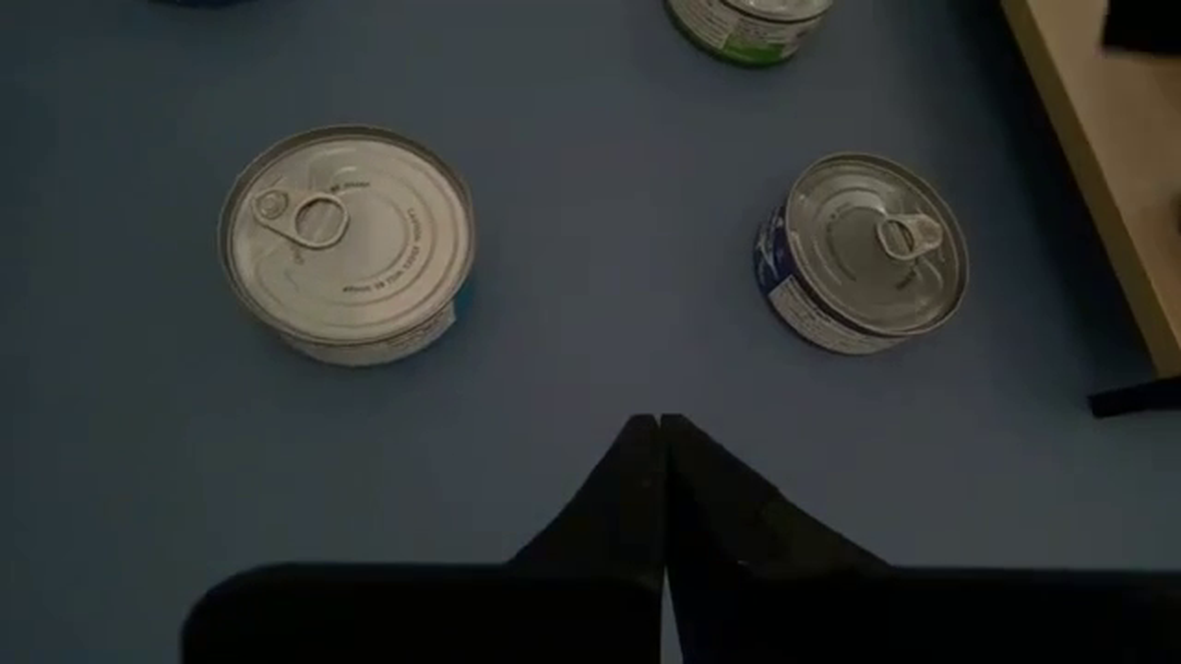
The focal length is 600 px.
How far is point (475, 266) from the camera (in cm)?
24.8
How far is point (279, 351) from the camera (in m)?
0.22
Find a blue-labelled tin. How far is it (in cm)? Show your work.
Position in the image: (858, 246)
Edges: (787, 200), (944, 321)
Apparent size = √((944 - 787)² + (321 - 200)²) = 198 px
True size ≈ 8.3 cm
Distance from the camera = focal length · true size / apparent size = 600 · 8.3 / 198 = 25.2 cm
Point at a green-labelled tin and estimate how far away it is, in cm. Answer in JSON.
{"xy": [751, 30], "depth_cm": 29.0}
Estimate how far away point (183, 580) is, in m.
0.19
